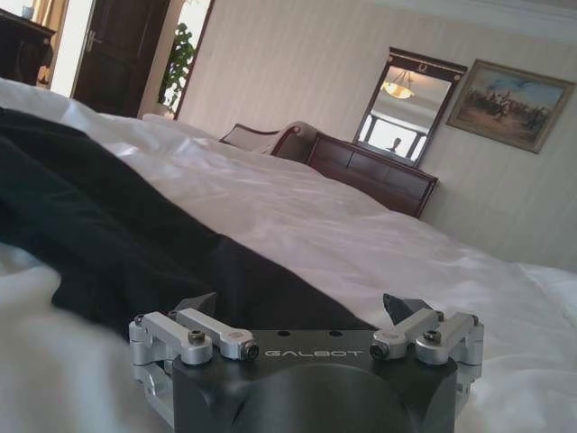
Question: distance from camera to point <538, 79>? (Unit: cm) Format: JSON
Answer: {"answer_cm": 297.1}

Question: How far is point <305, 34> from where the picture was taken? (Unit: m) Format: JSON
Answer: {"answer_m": 3.832}

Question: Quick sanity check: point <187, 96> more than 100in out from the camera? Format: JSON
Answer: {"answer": true}

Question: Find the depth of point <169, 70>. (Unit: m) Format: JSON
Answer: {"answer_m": 5.165}

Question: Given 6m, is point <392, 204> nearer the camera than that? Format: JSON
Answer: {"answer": true}

